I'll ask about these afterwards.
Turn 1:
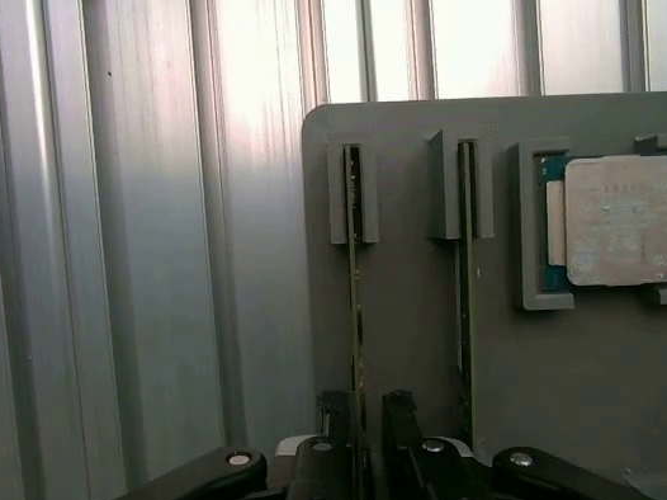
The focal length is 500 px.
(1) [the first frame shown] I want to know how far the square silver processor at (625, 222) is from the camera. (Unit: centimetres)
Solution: 16.5
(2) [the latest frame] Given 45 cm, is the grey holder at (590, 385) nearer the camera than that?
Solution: yes
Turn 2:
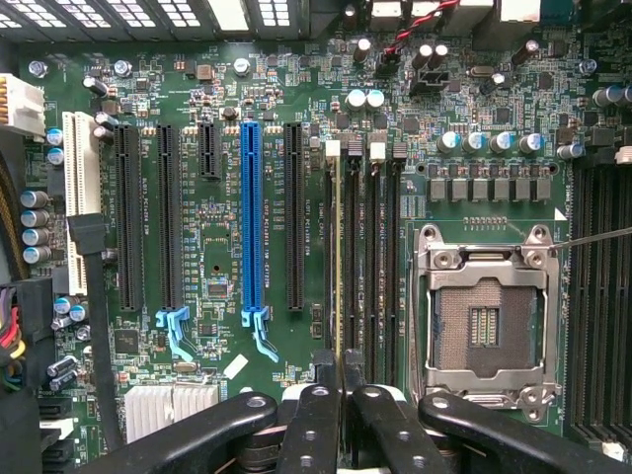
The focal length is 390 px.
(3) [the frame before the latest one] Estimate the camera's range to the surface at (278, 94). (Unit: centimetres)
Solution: 18.7
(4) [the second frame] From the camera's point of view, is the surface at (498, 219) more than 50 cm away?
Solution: no
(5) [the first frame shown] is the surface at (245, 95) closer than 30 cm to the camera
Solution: yes
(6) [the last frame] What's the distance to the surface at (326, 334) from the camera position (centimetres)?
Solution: 20.0
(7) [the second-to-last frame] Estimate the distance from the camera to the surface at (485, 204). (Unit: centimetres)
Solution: 15.6
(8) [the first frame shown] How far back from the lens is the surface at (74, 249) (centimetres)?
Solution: 19.0
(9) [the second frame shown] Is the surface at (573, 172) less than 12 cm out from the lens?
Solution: no
